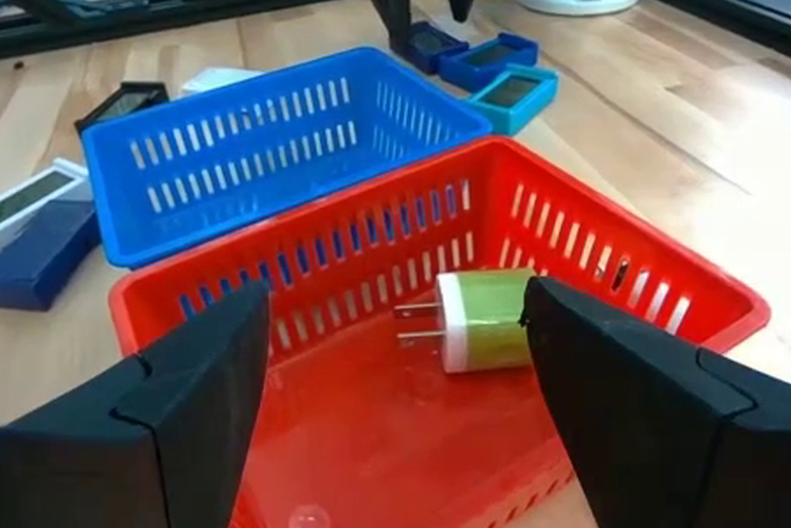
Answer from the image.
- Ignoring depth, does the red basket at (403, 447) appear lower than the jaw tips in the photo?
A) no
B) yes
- B) yes
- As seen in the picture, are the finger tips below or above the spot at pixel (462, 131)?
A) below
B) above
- A) below
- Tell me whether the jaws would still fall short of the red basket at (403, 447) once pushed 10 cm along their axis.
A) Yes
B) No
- B) No
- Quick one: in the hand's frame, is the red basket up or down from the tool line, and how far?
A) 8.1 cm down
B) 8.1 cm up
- A) 8.1 cm down
